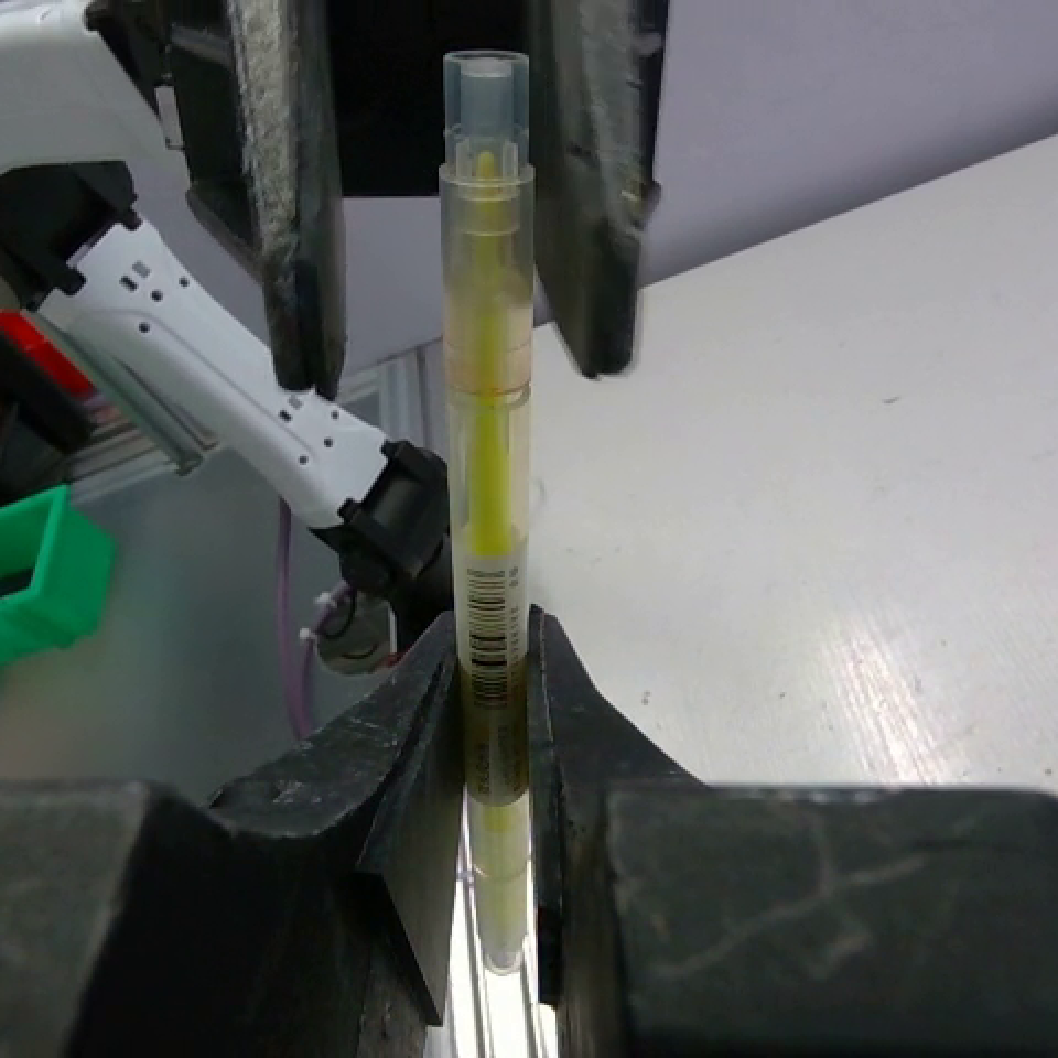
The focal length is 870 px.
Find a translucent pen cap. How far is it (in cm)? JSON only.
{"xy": [483, 82], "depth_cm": 7.9}
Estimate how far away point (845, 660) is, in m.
0.524
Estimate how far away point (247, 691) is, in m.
0.669
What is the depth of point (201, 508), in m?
0.815
